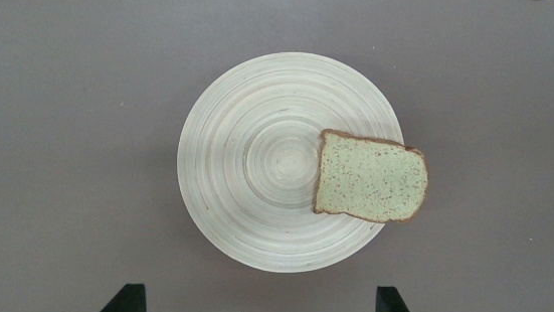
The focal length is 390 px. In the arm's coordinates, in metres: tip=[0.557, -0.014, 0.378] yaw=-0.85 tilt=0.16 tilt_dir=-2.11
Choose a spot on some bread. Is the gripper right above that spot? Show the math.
Bread: pixel (372, 179)
Spot straight below the gripper: (266, 128)
Error right in the picture ~ 0.135 m
Error up in the picture ~ -0.064 m
Picture right, in the arm's axes = (cos(yaw), sin(yaw)) = (cos(-0.85), sin(-0.85)) = (0.660, -0.751)
Picture up, in the arm's axes = (-sin(yaw), cos(yaw)) = (0.751, 0.660)
Move = error right * picture right + error up * picture up = 0.135 * (0.660, -0.751) + (-0.064) * (0.751, 0.660) = (0.041, -0.144) m
Target = tip + move = (0.557, -0.014) + (0.041, -0.144) = (0.598, -0.158) m
Distance to move = sqrt(0.041**2 + (-0.144)**2) = 0.150 m
Lined up (within 0.02 m)? 0.150 >= 0.02, so no
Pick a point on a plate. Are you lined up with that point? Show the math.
Plate: pixel (249, 139)
Spot straight below the gripper: (266, 128)
Error right in the picture ~ -0.023 m
Error up in the picture ~ -0.014 m
Picture right, in the arm's axes = (cos(yaw), sin(yaw)) = (cos(-0.85), sin(-0.85)) = (0.660, -0.751)
Picture up, in the arm's axes = (-sin(yaw), cos(yaw)) = (0.751, 0.660)
Move = error right * picture right + error up * picture up = -0.023 * (0.660, -0.751) + (-0.014) * (0.751, 0.660) = (-0.026, 0.008) m
Target = tip + move = (0.557, -0.014) + (-0.026, 0.008) = (0.531, -0.006) m
Distance to move = sqrt((-0.026)**2 + 0.008**2) = 0.027 m
Lined up (within 0.02 m)? 0.027 >= 0.02, so no
